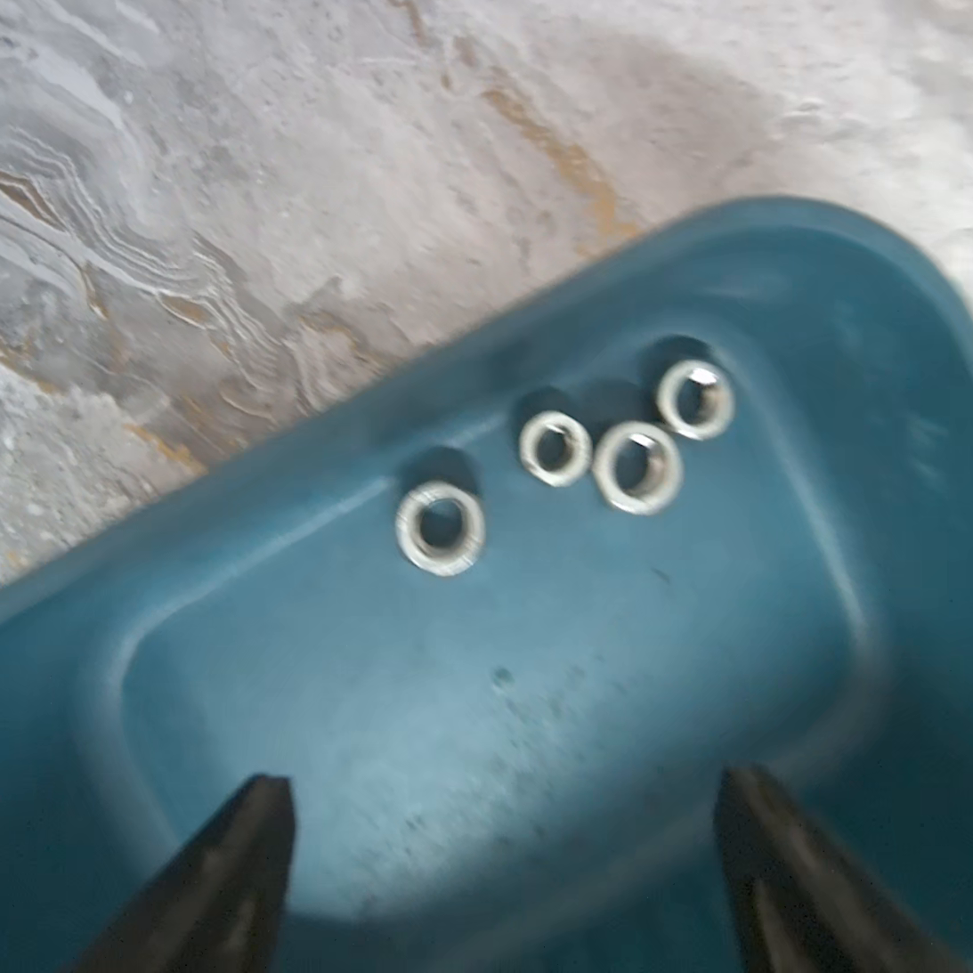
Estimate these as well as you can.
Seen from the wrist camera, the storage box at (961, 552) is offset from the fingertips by 11.1 cm right.
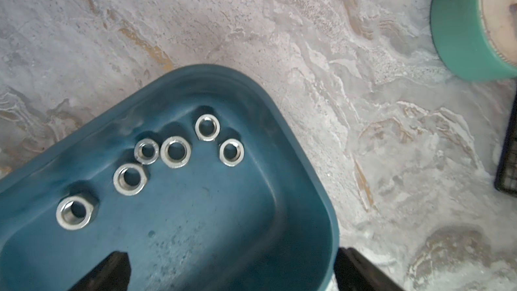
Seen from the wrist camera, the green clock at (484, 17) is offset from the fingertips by 22.5 cm right.
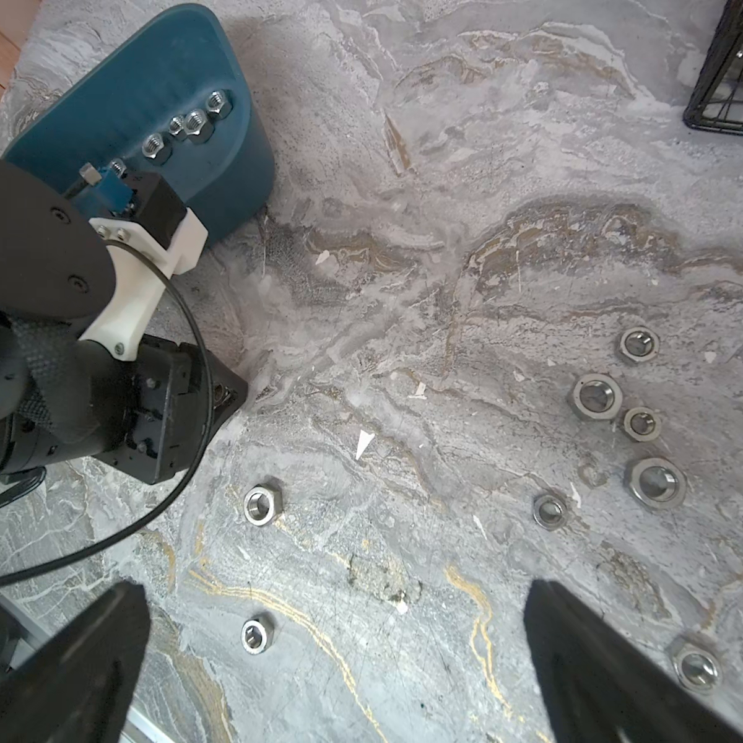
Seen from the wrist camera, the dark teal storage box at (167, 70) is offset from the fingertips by 15.2 cm left.
